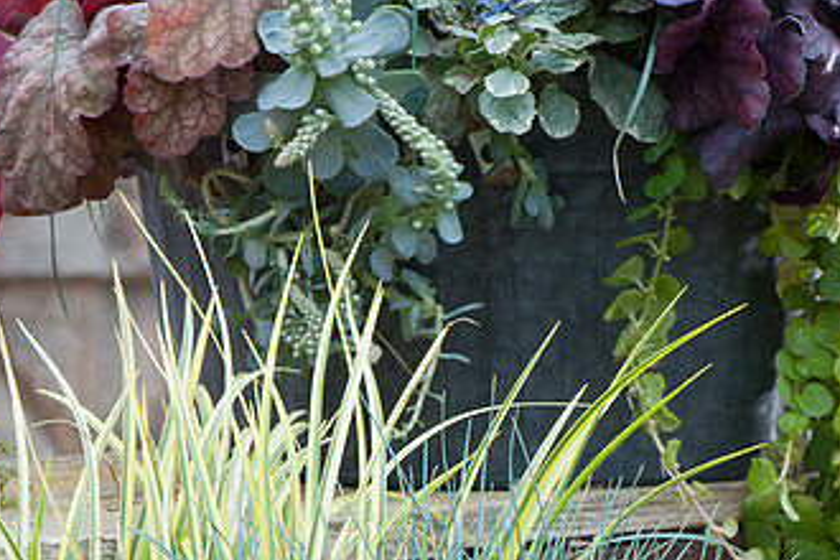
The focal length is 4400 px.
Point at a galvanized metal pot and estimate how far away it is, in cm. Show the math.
Position in the image: (566, 314)
Endpoints: (156, 253), (777, 350)
Apparent size = sqrt((777 - 156)^2 + (350 - 253)^2) = 629 px
True size ≈ 36.1 cm
Depth = focal length * true size / apparent size = 4400 * 36.1 / 629 = 252.5 cm
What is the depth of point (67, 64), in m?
2.442
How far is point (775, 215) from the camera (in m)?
2.523
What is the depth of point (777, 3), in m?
2.414
